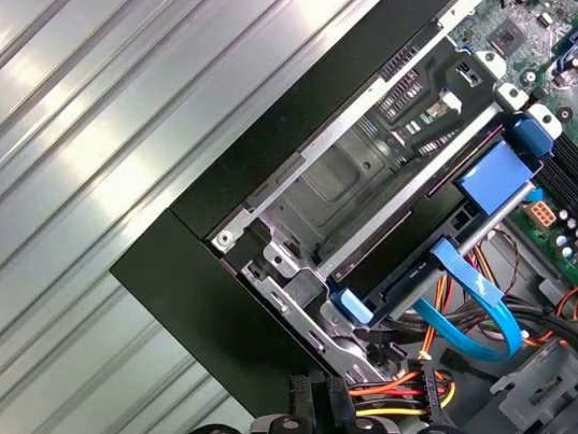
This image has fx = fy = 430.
> Identify the one closer to the camera: the surface at <386, 10> or the surface at <29, 180>. Use a full sentence.
Comparing how far the surface at <386, 10> and the surface at <29, 180> are from the camera, the nearer is the surface at <386, 10>.
> Identify the one closer to the camera: the surface at <126, 183> or the surface at <340, 374>. Use a full sentence.
Comparing how far the surface at <126, 183> and the surface at <340, 374> are from the camera, the nearer is the surface at <340, 374>.
> Identify the one closer to the camera: the surface at <186, 72> or the surface at <325, 331>. Use a full sentence.
Comparing how far the surface at <186, 72> and the surface at <325, 331> are from the camera, the nearer is the surface at <325, 331>.
> How far does the surface at <340, 374> sit from the surface at <386, 10>? A rough figure will do. Use a full sentence.
The distance of the surface at <386, 10> from the surface at <340, 374> is about 146 mm.
> Say the depth of the surface at <573, 93>. A rough figure will do. Use a full sentence.
Relative to the camera, the surface at <573, 93> sits at a depth of 323 mm.
